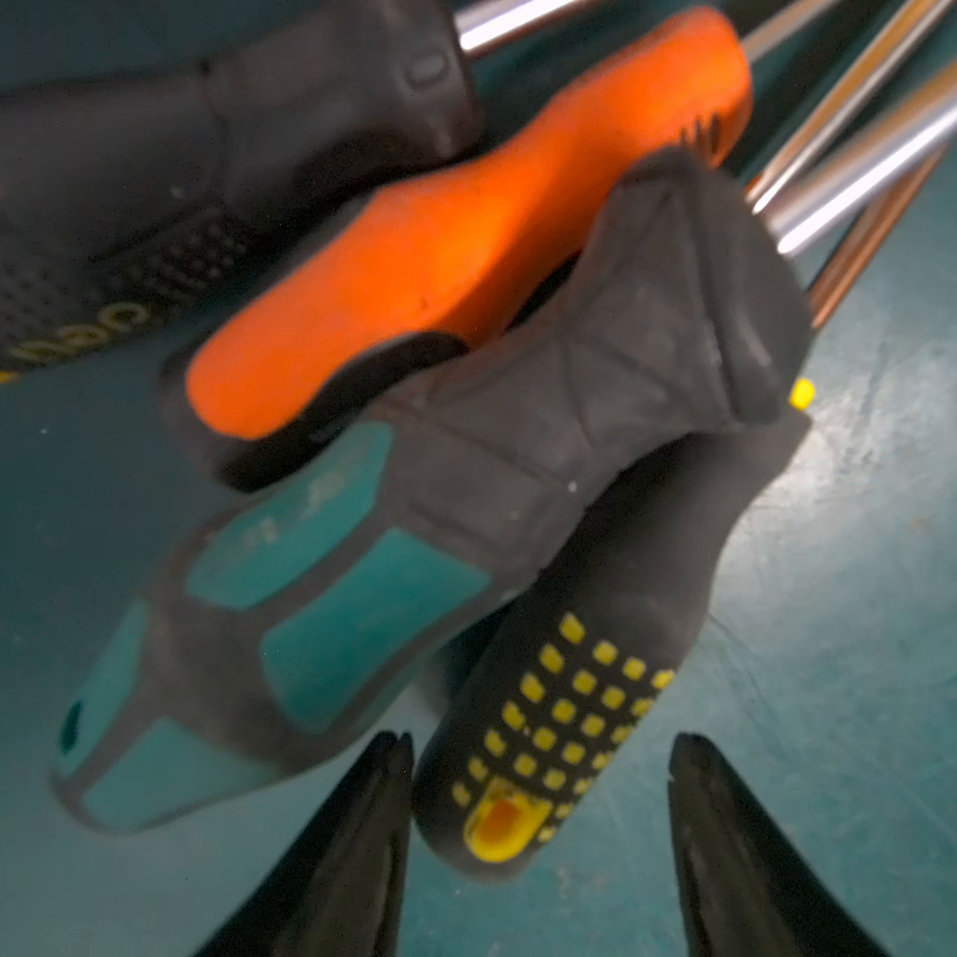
What translation, sideways and vertical only, points the jaws at the orange screwdriver seen at (427,273)? (in inches) Roughly is fine.
left by 1; up by 3

I'm trying to aim at the black-and-yellow screwdriver seen at (60,221) — tell me the sideways and up/down shift. (in inches) Roughly is fine.
left by 2; up by 3

